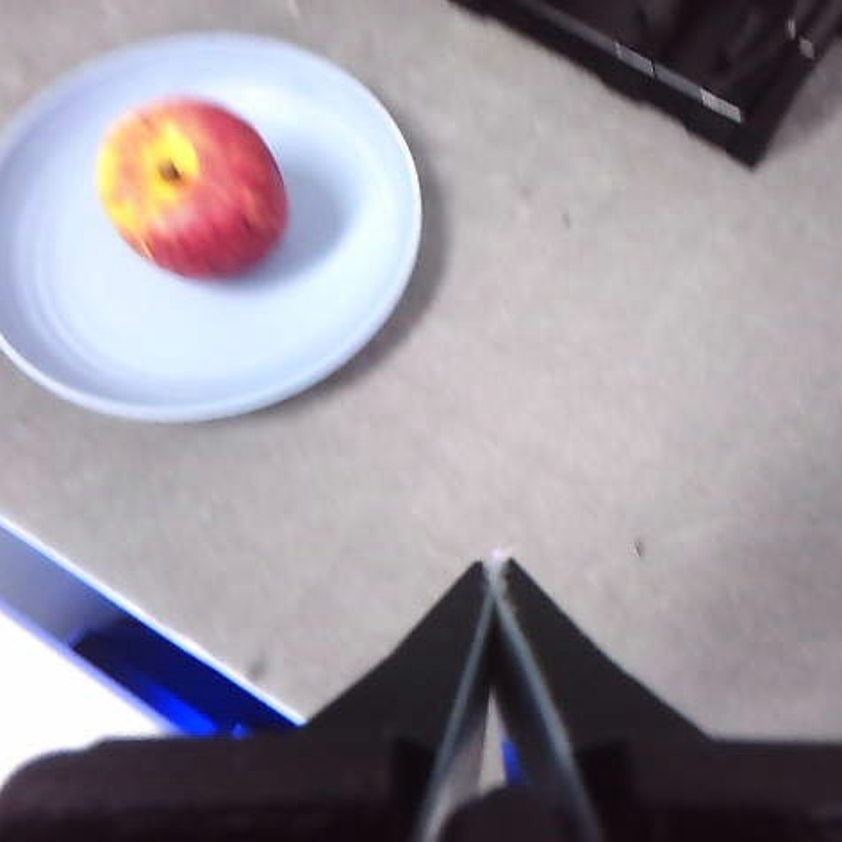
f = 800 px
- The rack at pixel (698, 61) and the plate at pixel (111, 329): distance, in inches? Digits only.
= 12.3
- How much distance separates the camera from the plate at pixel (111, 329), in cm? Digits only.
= 36.4
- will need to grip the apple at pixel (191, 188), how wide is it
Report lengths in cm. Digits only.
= 6.7
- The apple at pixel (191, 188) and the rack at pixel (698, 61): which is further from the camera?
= rack
